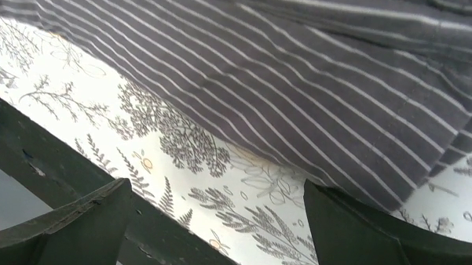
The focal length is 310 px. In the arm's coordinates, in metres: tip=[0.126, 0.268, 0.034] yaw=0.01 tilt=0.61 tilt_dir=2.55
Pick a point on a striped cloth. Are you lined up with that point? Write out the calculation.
Striped cloth: at (326, 63)
Spot straight below the gripper: (240, 160)
Offset right in the picture ≈ 0.038 m
Offset up in the picture ≈ 0.060 m
Picture right, in the arm's axes = (cos(yaw), sin(yaw)) = (cos(0.01), sin(0.01)) = (1.000, 0.010)
Picture up, in the arm's axes = (-sin(yaw), cos(yaw)) = (-0.010, 1.000)
Move = offset right × picture right + offset up × picture up = 0.038 × (1.000, 0.010) + 0.060 × (-0.010, 1.000) = (0.037, 0.060) m
New position = tip + move = (0.126, 0.268) + (0.037, 0.060) = (0.163, 0.328) m
Length of the move = √(0.037² + 0.060²) = 0.070 m
Lined up (within 0.02 m)? 0.070 ≥ 0.02, so no
